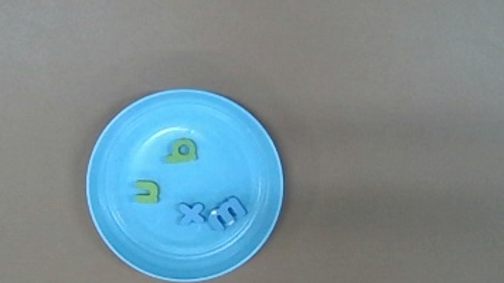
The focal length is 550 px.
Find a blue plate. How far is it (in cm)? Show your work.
Location: (186, 166)
Endpoints: (87, 185), (282, 185)
Size in the image = 282 - 87 = 195 px
Physical size ~ 19.9 cm
Depth = focal length * physical size / size in the image = 550 * 19.9 / 195 = 56.1 cm
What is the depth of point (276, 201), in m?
0.561
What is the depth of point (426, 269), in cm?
59.7
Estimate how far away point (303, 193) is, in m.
0.586
